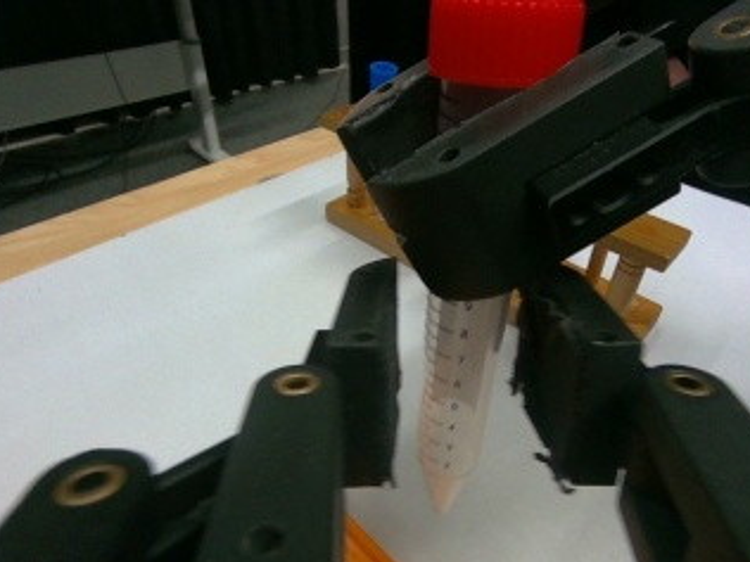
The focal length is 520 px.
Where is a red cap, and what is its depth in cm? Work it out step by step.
Location: (506, 41)
Endpoints: (430, 43), (580, 43)
Span in the image = 580 - 430 = 150 px
Actual span ~ 1.8 cm
Distance = focal length * actual span / span in the image = 520 * 1.8 / 150 = 6.2 cm
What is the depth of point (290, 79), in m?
2.469
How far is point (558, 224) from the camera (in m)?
0.062
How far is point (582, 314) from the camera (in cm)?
9.1
